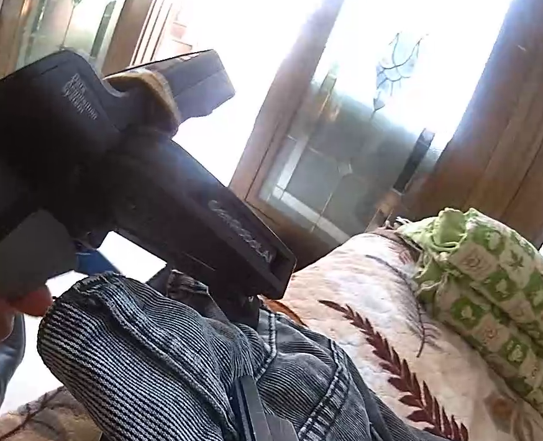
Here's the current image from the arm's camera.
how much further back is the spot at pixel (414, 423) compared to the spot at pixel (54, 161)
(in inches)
roughly 7.2 in
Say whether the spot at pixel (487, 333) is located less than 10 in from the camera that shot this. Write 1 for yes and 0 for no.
0
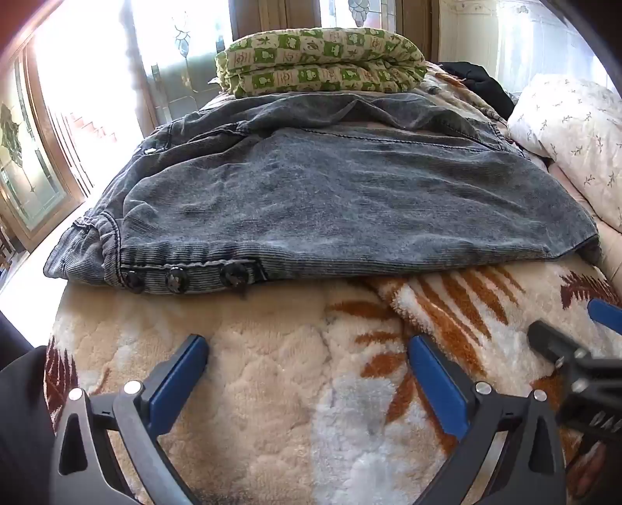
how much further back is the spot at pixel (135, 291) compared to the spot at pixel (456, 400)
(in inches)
roughly 2.1 in
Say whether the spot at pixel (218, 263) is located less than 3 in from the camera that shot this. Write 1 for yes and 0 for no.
0
